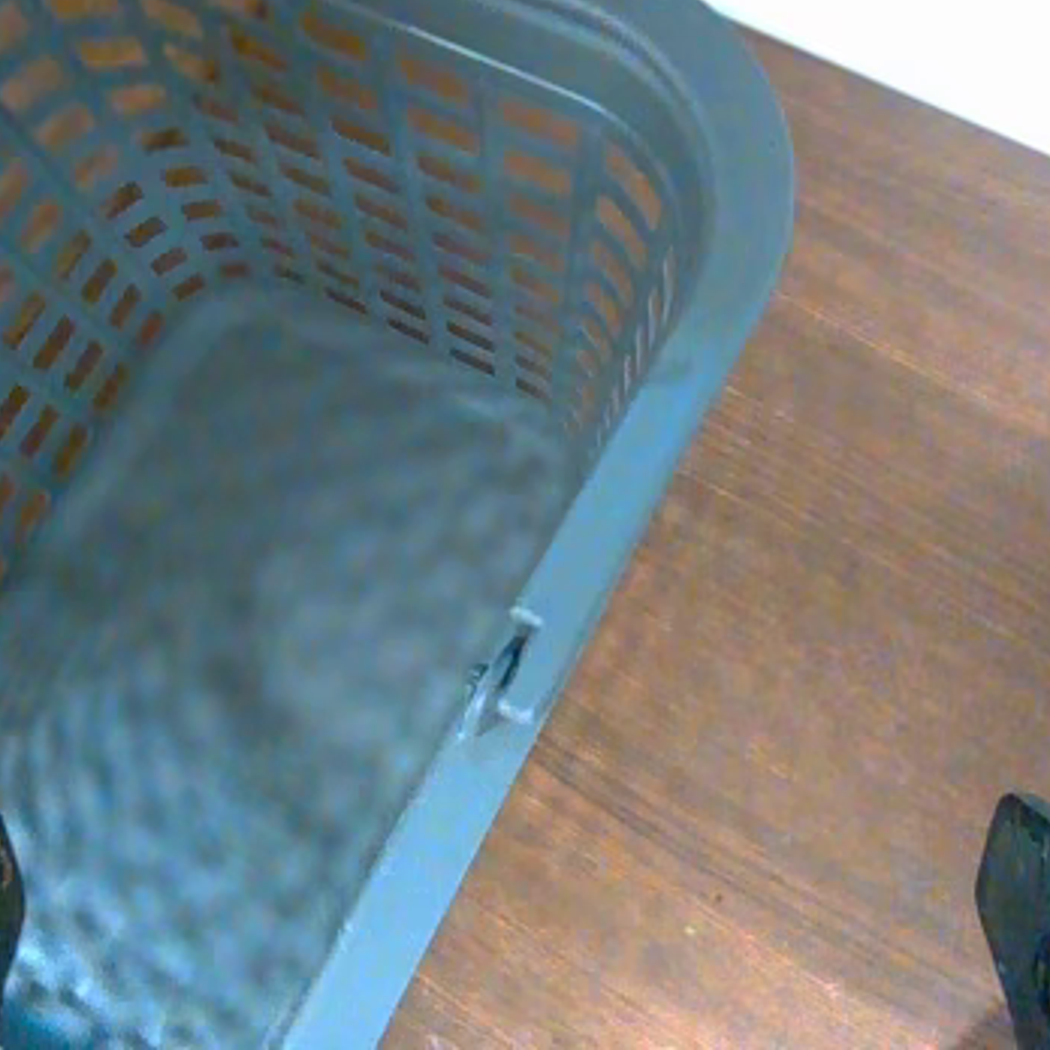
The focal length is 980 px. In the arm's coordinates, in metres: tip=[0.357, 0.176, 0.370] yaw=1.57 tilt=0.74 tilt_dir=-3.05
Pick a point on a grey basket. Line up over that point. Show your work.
Grey basket: at (327, 224)
Spot straight below the gripper: (568, 803)
Gap right in the picture: about -0.100 m
Gap up in the picture: about 0.238 m
Picture right, in the arm's axes = (cos(yaw), sin(yaw)) = (cos(1.57), sin(1.57)) = (0.001, 1.000)
Picture up, in the arm's axes = (-sin(yaw), cos(yaw)) = (-1.000, 0.001)
Move = gap right * picture right + gap up * picture up = -0.100 * (0.001, 1.000) + 0.238 * (-1.000, 0.001) = (-0.238, -0.100) m
New position = tip + move = (0.357, 0.176) + (-0.238, -0.100) = (0.119, 0.076) m
Distance to move = sqrt((-0.238)^2 + (-0.100)^2) = 0.258 m
Lined up already (within 0.02 m)? 0.258 >= 0.02, so no
